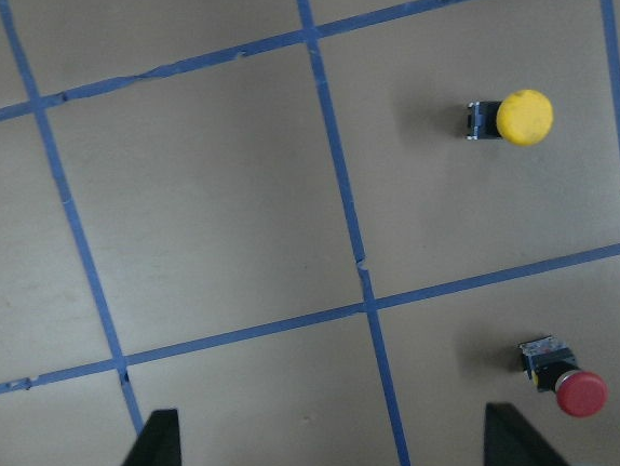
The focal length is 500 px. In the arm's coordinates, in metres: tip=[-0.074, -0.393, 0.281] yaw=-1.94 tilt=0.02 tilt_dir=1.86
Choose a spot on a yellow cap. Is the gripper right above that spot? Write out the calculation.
Yellow cap: at (525, 112)
Going straight down, the gripper lands at: (311, 261)
Gap right in the picture ≈ 0.148 m
Gap up in the picture ≈ 0.116 m
Picture right, in the arm's axes = (cos(yaw), sin(yaw)) = (cos(-1.94), sin(-1.94)) = (-0.361, -0.933)
Picture up, in the arm's axes = (-sin(yaw), cos(yaw)) = (0.933, -0.361)
Move = gap right * picture right + gap up * picture up = 0.148 * (-0.361, -0.933) + 0.116 * (0.933, -0.361) = (0.055, -0.180) m
New position = tip + move = (-0.074, -0.393) + (0.055, -0.180) = (-0.019, -0.573) m
Distance to move = sqrt(0.055^2 + (-0.180)^2) = 0.188 m
Lined up (within 0.02 m)? 0.188 >= 0.02, so no
